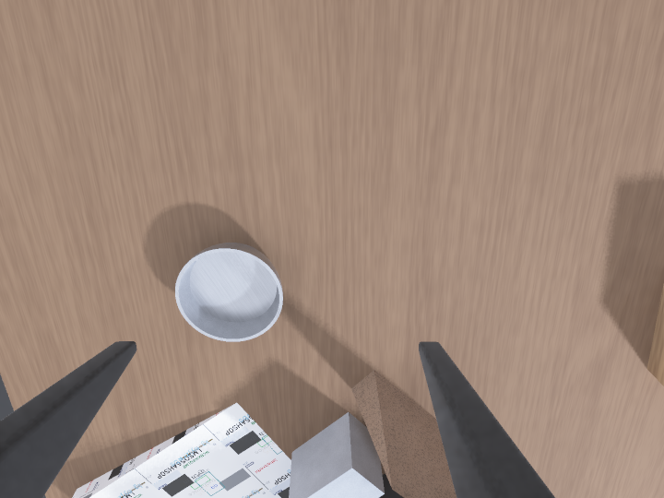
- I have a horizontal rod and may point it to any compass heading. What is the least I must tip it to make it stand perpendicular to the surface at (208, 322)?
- roughly 13°
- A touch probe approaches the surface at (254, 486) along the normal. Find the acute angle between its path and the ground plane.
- roughly 82°
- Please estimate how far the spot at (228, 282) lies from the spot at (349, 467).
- roughly 5.9 in
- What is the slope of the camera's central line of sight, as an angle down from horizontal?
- roughly 66°
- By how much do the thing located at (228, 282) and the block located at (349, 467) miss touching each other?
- roughly 4.1 in
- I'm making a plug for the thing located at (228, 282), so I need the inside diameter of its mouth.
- roughly 2.5 in
